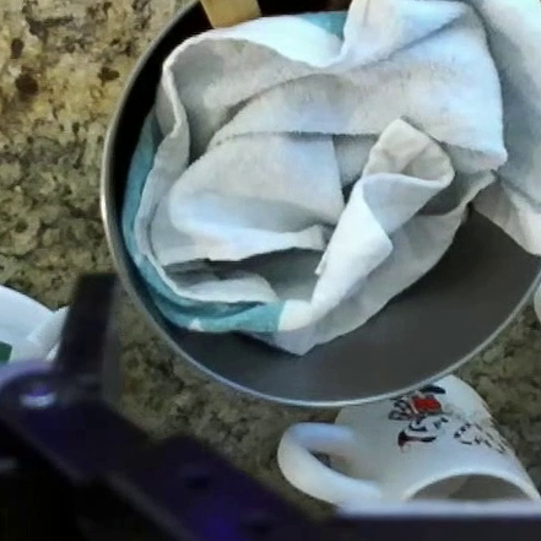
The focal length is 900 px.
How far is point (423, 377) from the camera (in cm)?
38.8
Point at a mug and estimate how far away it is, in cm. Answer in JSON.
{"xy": [423, 438], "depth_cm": 46.4}
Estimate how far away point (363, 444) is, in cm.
47.4
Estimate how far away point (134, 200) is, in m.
0.386
